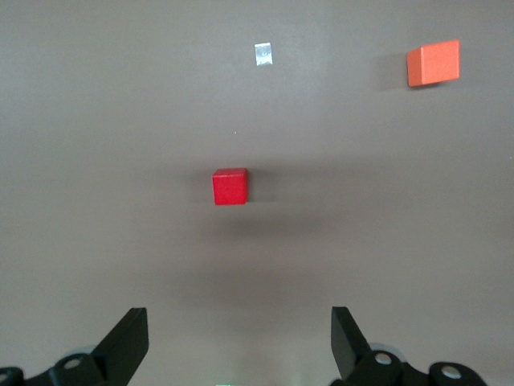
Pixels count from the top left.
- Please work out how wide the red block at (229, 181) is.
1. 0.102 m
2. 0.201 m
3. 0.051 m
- 3.
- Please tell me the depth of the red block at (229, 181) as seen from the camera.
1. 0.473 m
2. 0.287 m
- 1.
